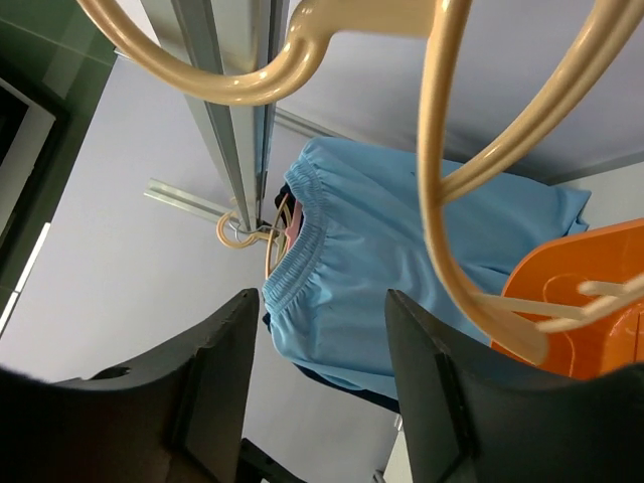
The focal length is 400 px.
### Is the point at 135,112 farther from the camera than the point at 23,250, or is it the other way around?
the point at 23,250

### Check which of the point at 48,23 and the point at 371,100 is farther from the camera.
the point at 48,23

### Tell me the distance from the viewpoint to the point at 141,187. Give it in centimetres.
86.3 centimeters

### What's the distance to the point at 270,404 from the camera position, in centimetres?
91.9 centimeters

### Compute the depth of the point at 1,134 in camera coordinates. Give it in centimetres.
187.9 centimeters

### What's the length of the vector from the point at 141,187 to the point at 1,134, in centimetres?
159.5 centimeters

### Now find how far the point at 23,250 is from the point at 135,112. Give it in centimetres.
159.7 centimeters

### What distance is there between the point at 371,100 and the point at 48,23, in centimetres?
209.8 centimeters

